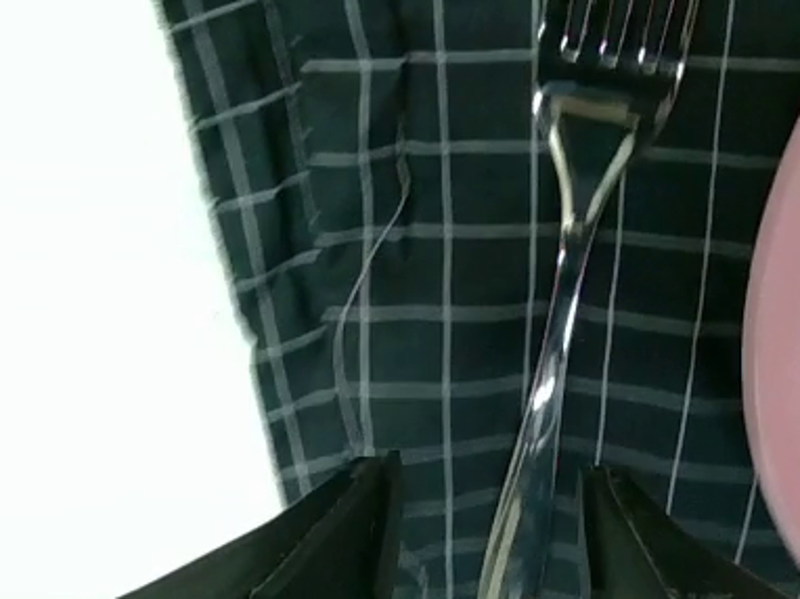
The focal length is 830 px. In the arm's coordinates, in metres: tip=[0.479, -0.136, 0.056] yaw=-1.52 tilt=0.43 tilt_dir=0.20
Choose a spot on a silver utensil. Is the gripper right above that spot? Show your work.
Silver utensil: pixel (612, 36)
Going straight down, the gripper lands at: (498, 410)
Gap right in the image ~ 0.021 m
Gap up in the image ~ 0.073 m
Image right, in the arm's axes = (cos(yaw), sin(yaw)) = (cos(-1.52), sin(-1.52)) = (0.051, -0.999)
Image up, in the arm's axes = (-sin(yaw), cos(yaw)) = (0.999, 0.051)
Move = gap right * image right + gap up * image up = 0.021 * (0.051, -0.999) + 0.073 * (0.999, 0.051) = (0.074, -0.017) m
New position = tip + move = (0.479, -0.136) + (0.074, -0.017) = (0.553, -0.153) m
Length of the move = sqrt(0.074**2 + (-0.017)**2) = 0.076 m
Lined up (within 0.02 m)? 0.076 >= 0.02, so no
